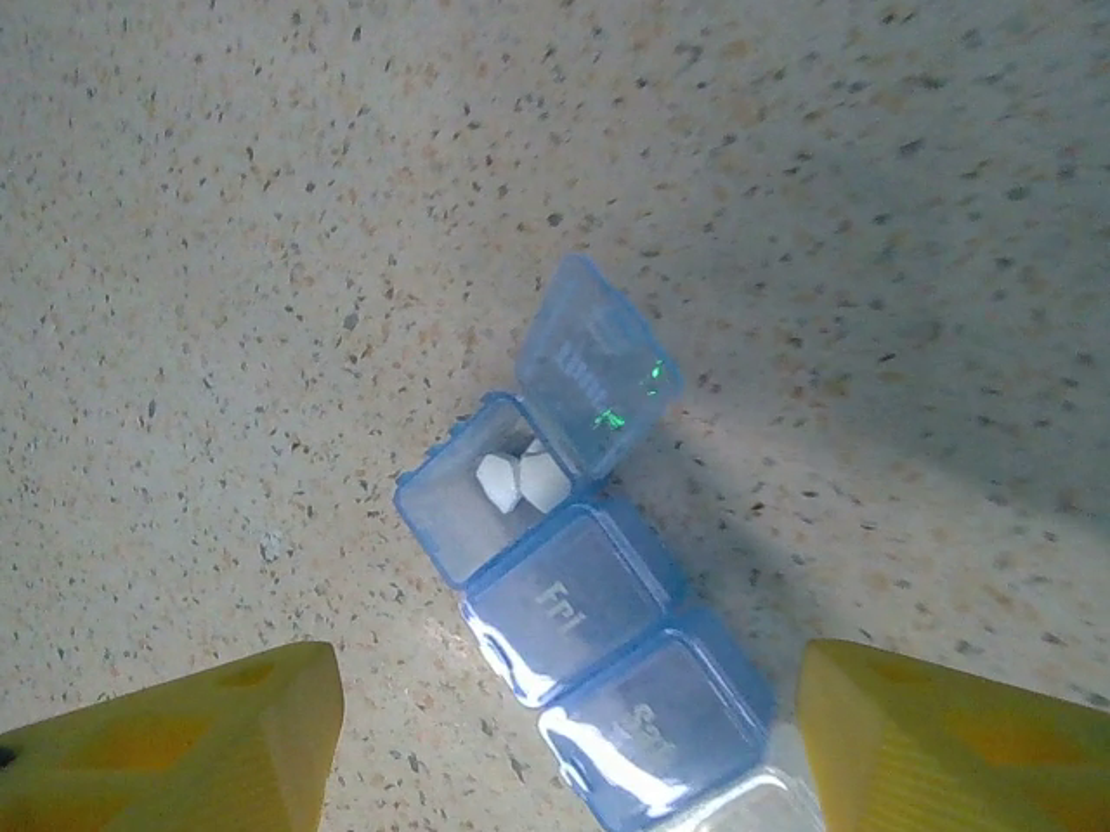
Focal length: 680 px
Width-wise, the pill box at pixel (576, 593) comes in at 27 mm.
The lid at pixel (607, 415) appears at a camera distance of 119 mm.
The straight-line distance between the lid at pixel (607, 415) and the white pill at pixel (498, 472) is 43 mm.
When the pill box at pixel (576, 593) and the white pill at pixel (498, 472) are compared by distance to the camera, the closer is the pill box.
